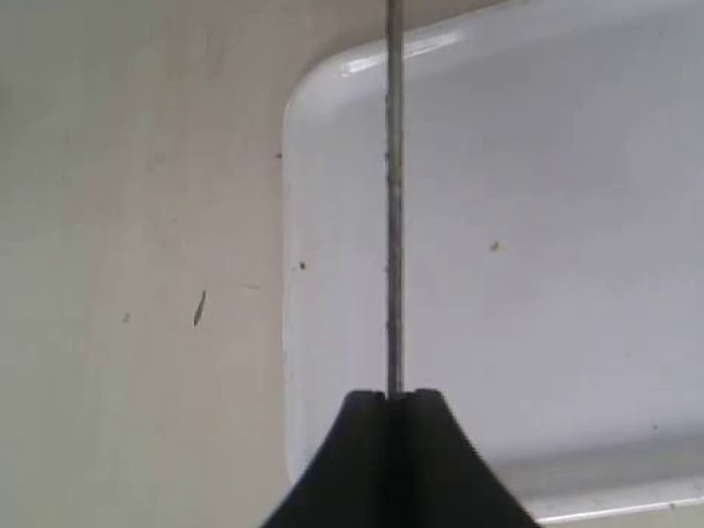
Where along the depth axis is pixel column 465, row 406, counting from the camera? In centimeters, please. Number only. 23.0
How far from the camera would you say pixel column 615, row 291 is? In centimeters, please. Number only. 22.8
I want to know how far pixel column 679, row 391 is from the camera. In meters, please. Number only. 0.208
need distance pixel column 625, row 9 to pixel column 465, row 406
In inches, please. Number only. 6.4
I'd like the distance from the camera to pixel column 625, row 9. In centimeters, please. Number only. 27.2
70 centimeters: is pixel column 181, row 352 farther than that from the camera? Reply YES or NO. NO
